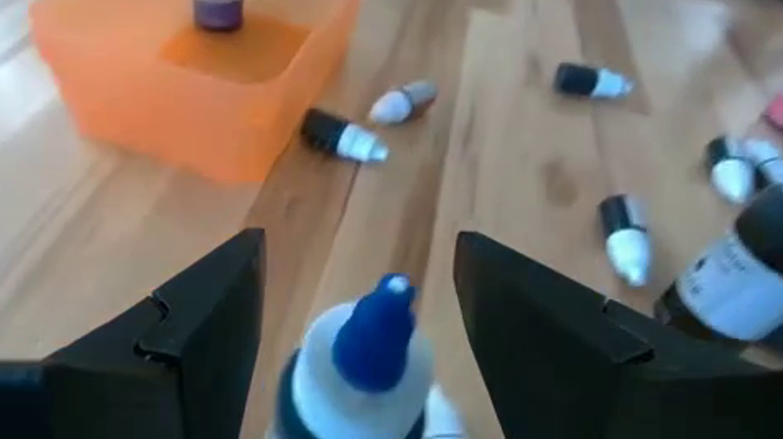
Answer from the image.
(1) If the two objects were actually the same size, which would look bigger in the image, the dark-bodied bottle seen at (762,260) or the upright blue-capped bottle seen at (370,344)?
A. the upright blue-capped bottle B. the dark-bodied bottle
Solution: A. the upright blue-capped bottle
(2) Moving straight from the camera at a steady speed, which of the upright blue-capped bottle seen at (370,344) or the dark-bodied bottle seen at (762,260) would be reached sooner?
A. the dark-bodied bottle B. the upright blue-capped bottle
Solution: B. the upright blue-capped bottle
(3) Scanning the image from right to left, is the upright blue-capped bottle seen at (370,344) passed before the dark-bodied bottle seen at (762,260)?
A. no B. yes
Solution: A. no
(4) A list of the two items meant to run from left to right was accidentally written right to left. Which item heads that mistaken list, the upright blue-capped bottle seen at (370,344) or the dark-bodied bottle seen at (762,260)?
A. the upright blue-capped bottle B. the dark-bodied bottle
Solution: B. the dark-bodied bottle
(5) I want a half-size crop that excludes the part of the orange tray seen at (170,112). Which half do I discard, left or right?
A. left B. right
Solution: A. left
